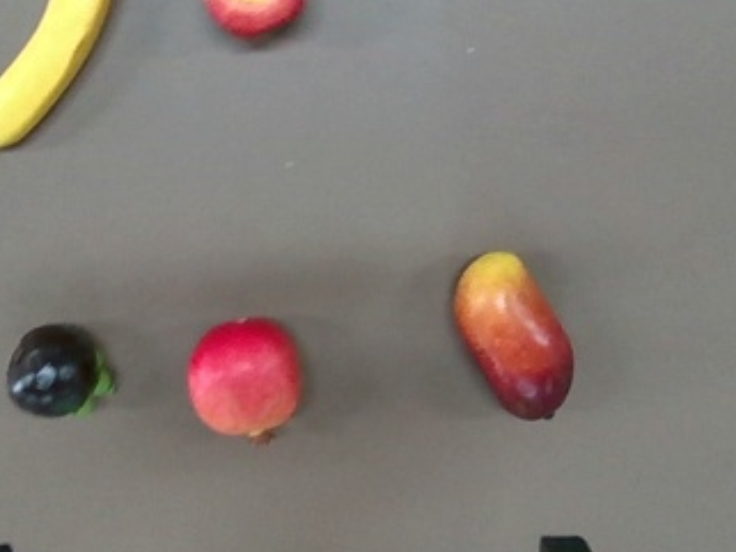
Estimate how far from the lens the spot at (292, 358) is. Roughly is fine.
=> I'd say 0.61 metres.
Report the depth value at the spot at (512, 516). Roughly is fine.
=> 0.69 metres from the camera.
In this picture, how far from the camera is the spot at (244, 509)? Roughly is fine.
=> 0.67 metres.
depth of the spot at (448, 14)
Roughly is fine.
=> I'd estimate 0.59 metres.
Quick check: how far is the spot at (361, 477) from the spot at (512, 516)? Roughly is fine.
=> Looks like 0.12 metres.
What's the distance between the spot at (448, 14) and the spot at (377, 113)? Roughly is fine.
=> Just about 0.08 metres.
